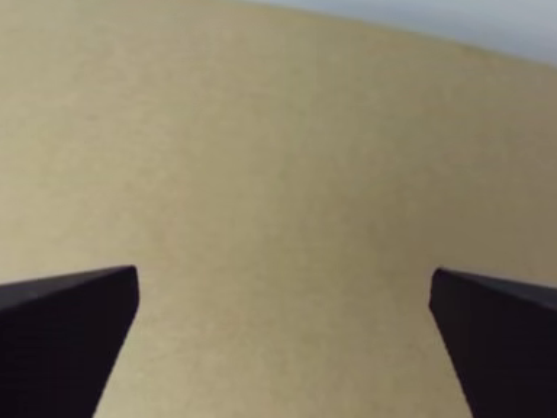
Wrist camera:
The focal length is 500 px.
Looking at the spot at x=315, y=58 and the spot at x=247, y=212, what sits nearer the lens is the spot at x=247, y=212.
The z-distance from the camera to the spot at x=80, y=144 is 0.379 m.
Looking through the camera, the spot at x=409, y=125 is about 0.470 m away.
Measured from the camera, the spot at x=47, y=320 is 0.070 m away.
